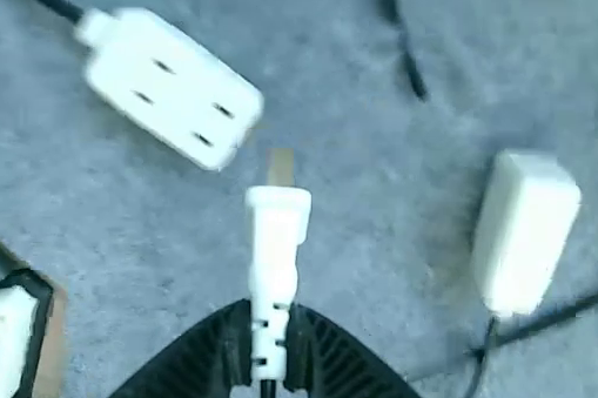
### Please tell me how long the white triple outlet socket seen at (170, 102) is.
6.2 centimetres.

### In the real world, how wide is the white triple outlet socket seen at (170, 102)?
3.2 centimetres.

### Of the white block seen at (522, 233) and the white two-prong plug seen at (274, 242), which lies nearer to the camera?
The white two-prong plug.

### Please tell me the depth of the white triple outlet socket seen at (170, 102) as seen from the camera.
16.6 centimetres.

